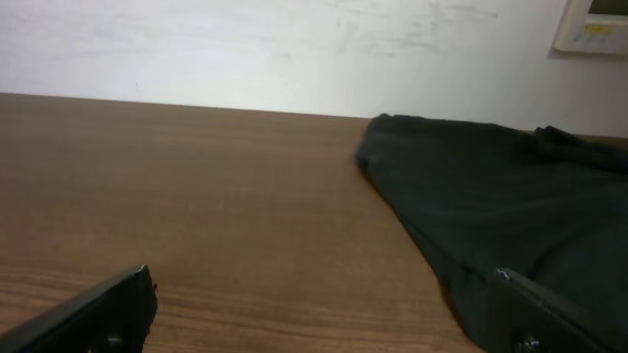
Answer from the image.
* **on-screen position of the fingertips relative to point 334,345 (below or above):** Above.
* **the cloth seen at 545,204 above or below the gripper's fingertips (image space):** Above.
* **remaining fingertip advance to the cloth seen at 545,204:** 24.8 centimeters.
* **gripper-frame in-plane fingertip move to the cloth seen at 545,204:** 23.8 centimeters right; 13.2 centimeters down.
